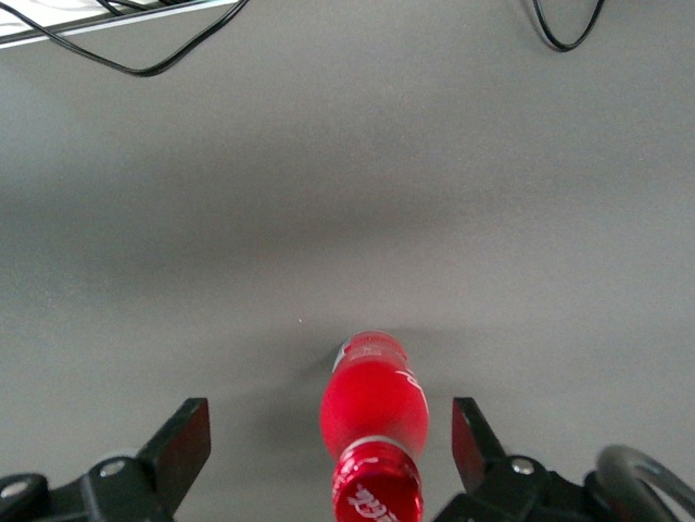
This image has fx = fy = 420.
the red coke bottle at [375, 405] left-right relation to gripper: right
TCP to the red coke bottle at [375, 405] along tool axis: 1.6 cm
